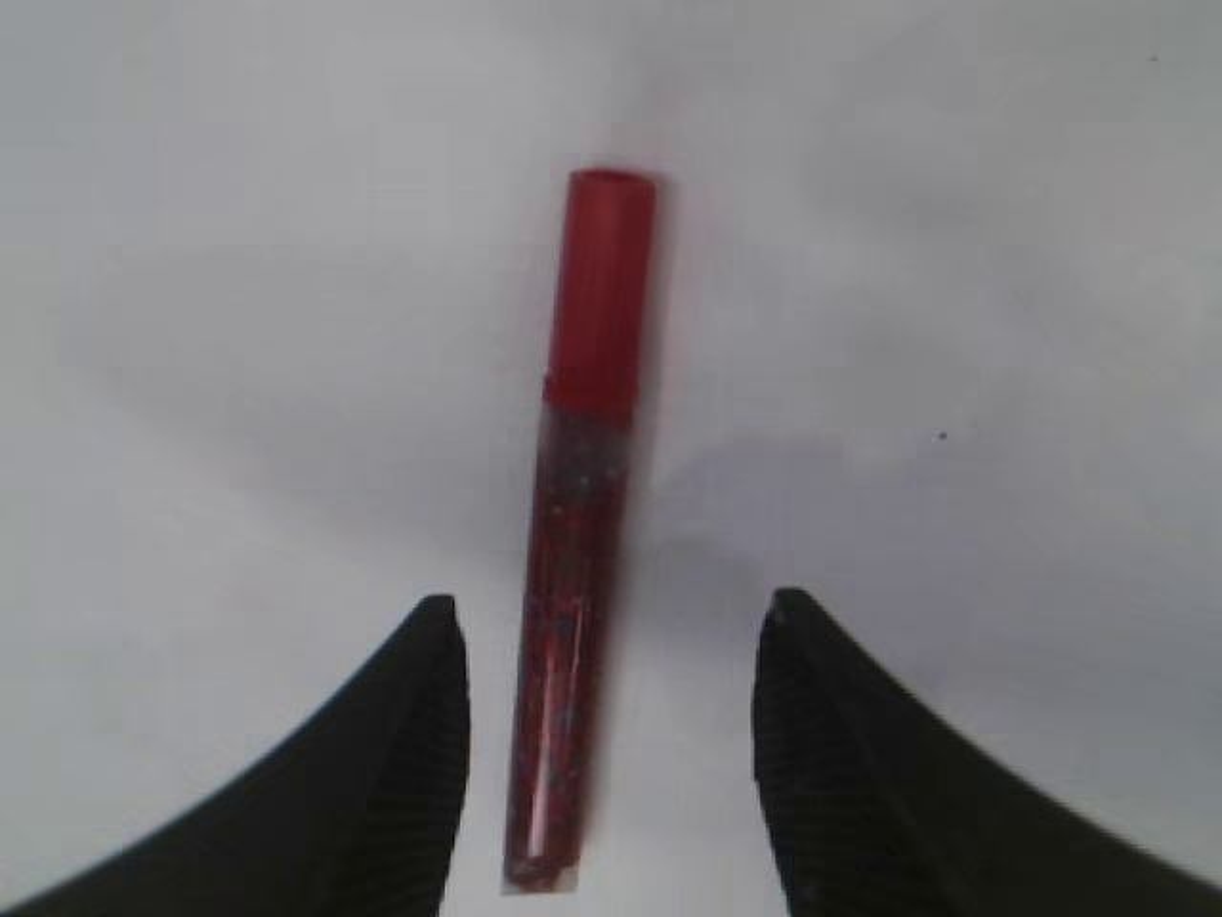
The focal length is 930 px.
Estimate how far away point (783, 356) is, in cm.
13.6
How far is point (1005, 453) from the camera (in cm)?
13.7
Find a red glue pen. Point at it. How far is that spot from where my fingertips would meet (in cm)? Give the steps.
Where the fingertips would meet: pixel (606, 619), depth ≈ 12.1 cm
Red glue pen: pixel (608, 224), depth ≈ 12.3 cm
Ahead = object depth - fingertip depth = 12.3 - 12.1 = 0.2 cm
Right of the fingertips ≈ 0.0 cm
Down from the fingertips ≈ -5.1 cm
Distance = √(ahead² + right² + down²) = √(0.2² + 0.0² + (-5.1)²) = 5.1 cm
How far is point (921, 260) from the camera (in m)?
0.129
